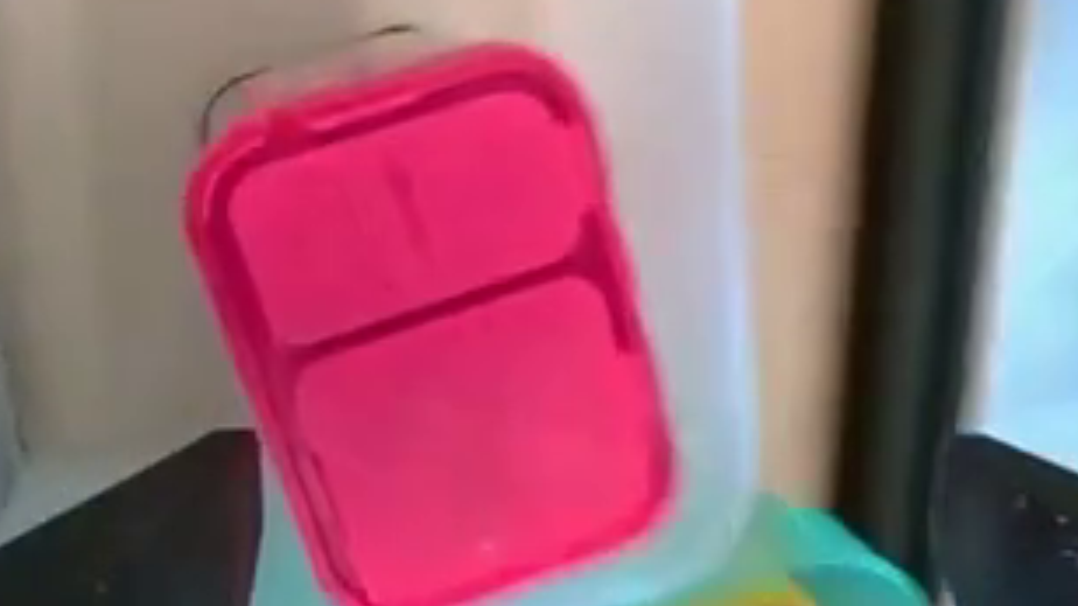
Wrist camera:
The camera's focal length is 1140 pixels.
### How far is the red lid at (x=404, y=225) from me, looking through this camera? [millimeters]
128 millimeters

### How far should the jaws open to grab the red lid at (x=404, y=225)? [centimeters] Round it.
5 centimeters

